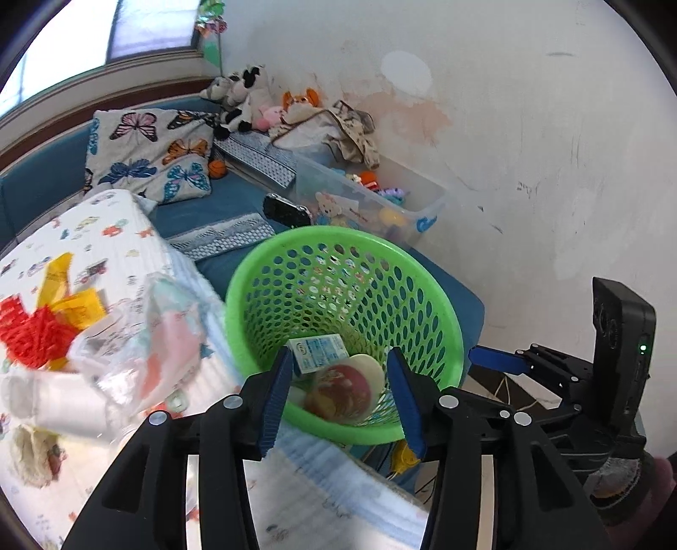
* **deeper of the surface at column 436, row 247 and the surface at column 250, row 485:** the surface at column 436, row 247
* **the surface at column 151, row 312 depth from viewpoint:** 175 millimeters
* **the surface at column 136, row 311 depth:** 167 millimeters
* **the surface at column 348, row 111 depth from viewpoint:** 765 millimeters
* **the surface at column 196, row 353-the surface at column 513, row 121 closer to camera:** the surface at column 196, row 353
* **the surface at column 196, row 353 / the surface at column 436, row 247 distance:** 860 millimeters
